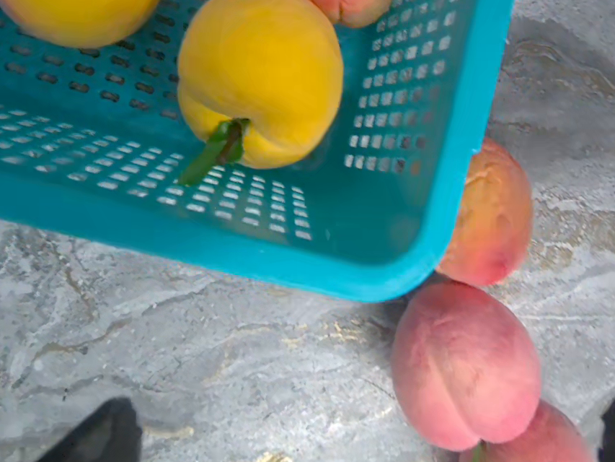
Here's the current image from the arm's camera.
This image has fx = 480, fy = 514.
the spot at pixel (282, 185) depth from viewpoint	26.0 centimeters
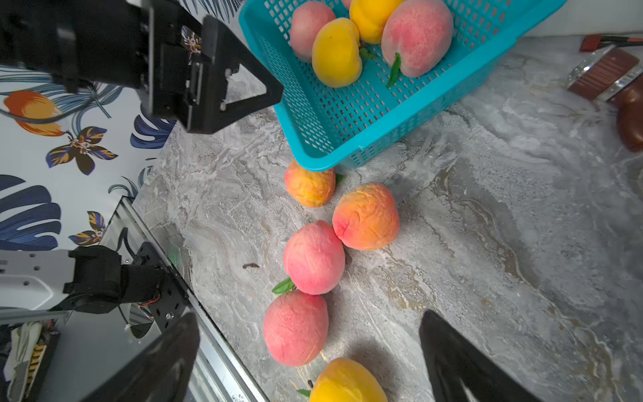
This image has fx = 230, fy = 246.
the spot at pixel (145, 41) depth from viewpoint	15.4 centimeters
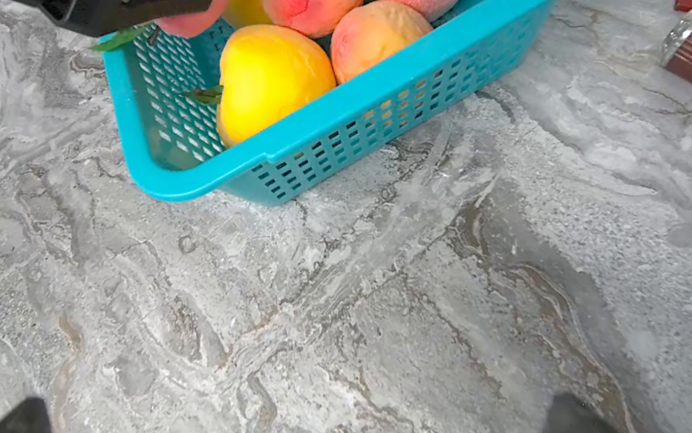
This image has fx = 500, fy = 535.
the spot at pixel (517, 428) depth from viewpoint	25.3 centimeters
